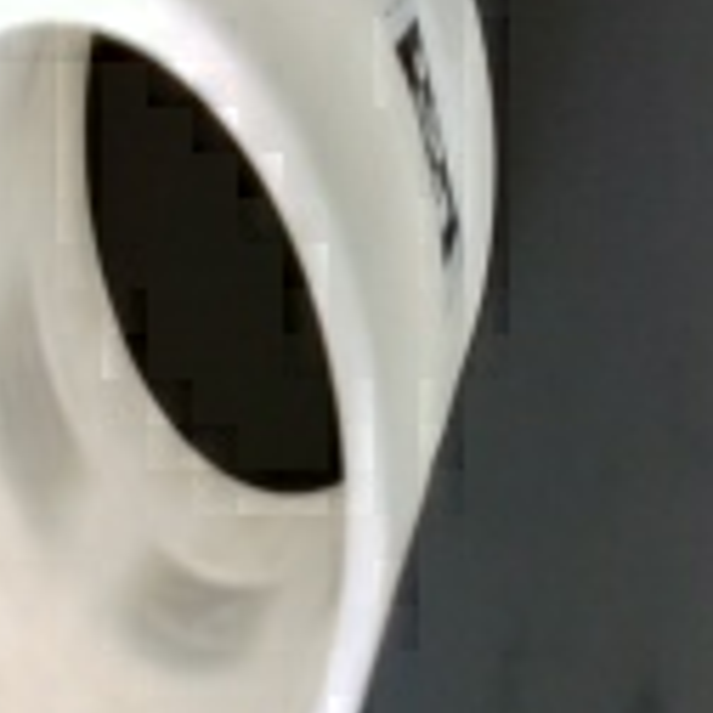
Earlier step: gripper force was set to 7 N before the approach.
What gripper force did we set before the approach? The gripper force was set to 7 N.
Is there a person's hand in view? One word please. No
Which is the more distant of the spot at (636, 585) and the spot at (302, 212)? The spot at (636, 585) is further away.
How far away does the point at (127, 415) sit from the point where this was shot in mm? I'd say 188 mm.
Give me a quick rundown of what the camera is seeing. It's a blurry, blocky close-up of a smooth, pale, rounded object with a dark oval opening in it. There's an unreadable black marking on its outer side. The background on the right is plain dark grey.
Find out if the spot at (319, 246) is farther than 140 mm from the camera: No
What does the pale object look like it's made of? It looks like smooth plastic, though the image is too blurry to be certain.
